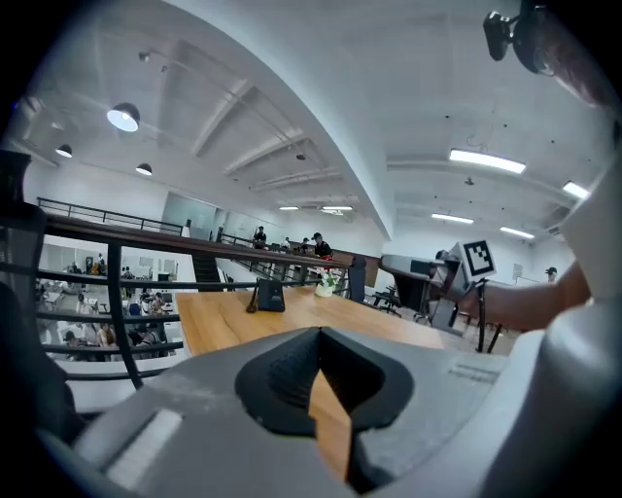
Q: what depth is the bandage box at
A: The camera can't see the bandage box from here.
